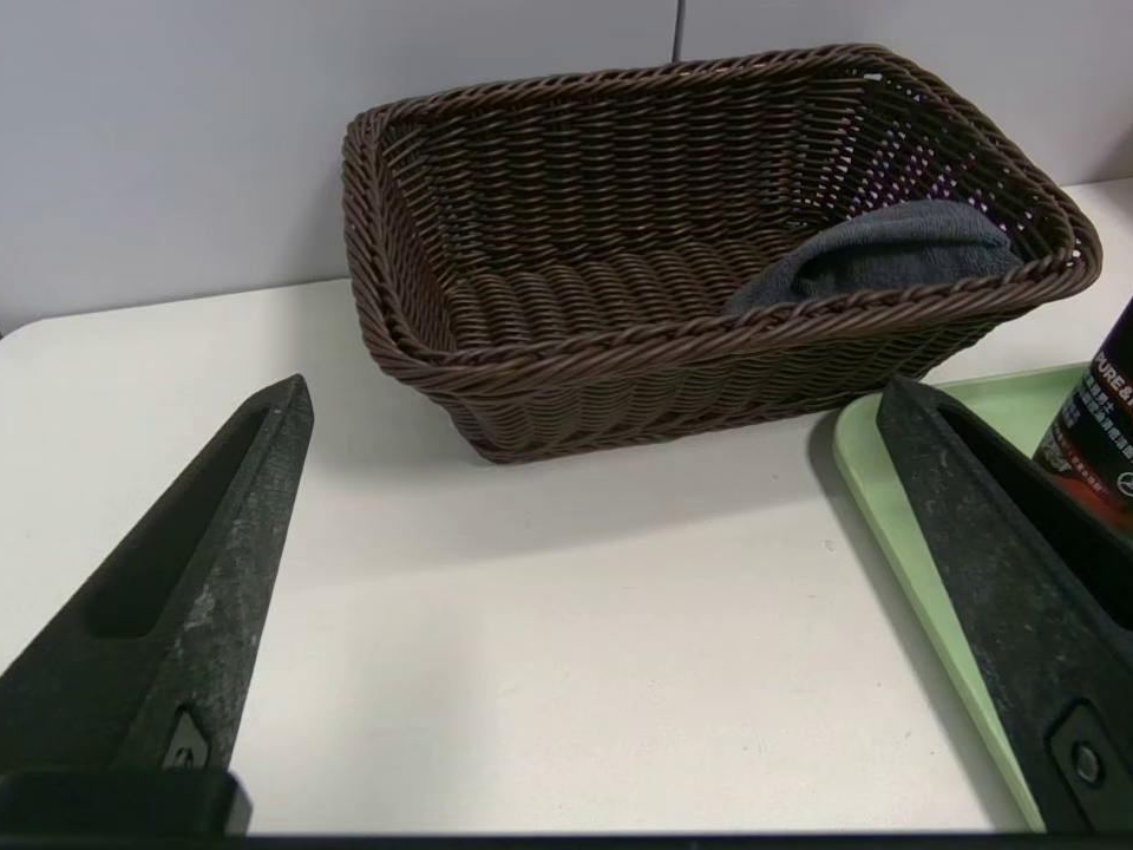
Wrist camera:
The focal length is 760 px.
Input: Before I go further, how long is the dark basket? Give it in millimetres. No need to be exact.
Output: 298 millimetres
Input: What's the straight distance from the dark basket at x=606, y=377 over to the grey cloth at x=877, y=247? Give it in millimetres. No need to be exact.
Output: 141 millimetres
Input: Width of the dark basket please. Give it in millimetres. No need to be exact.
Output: 192 millimetres
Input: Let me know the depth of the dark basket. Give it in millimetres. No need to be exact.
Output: 274 millimetres
